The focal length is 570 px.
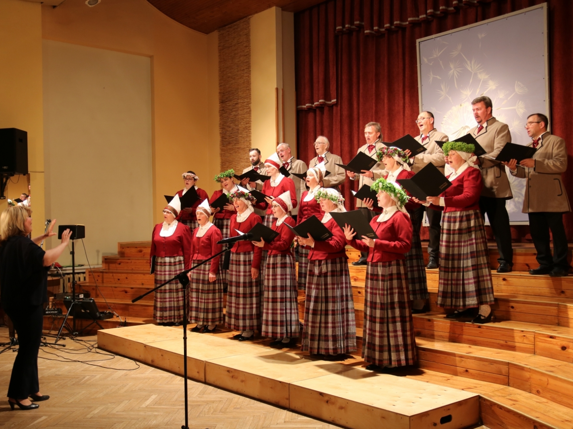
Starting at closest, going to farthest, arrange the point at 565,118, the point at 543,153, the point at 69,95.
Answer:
1. the point at 543,153
2. the point at 565,118
3. the point at 69,95

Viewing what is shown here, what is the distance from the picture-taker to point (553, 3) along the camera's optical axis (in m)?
5.74

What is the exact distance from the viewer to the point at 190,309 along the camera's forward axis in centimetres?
586

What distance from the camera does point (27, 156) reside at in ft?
24.5

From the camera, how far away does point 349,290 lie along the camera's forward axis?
14.2 ft

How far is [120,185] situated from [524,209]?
617cm

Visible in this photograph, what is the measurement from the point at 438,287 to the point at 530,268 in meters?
0.95

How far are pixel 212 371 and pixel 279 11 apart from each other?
575 centimetres

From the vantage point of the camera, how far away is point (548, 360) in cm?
366

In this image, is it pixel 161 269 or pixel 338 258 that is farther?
pixel 161 269

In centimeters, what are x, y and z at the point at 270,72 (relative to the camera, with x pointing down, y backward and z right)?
(-209, -839, -23)

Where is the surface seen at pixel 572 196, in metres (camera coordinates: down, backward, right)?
(-0.17, -5.61, 2.79)

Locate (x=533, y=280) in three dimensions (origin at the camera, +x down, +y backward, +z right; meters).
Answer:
(0.51, -4.42, 1.90)

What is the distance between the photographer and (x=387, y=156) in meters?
4.61

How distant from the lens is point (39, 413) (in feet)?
12.4

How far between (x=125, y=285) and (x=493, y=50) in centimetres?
514

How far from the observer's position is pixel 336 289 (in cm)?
426

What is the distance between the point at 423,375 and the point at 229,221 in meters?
3.22

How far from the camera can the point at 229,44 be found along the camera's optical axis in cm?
920

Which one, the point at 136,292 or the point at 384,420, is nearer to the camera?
the point at 384,420

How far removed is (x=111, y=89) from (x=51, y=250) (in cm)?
562

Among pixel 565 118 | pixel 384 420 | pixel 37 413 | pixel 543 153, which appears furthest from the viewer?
pixel 565 118
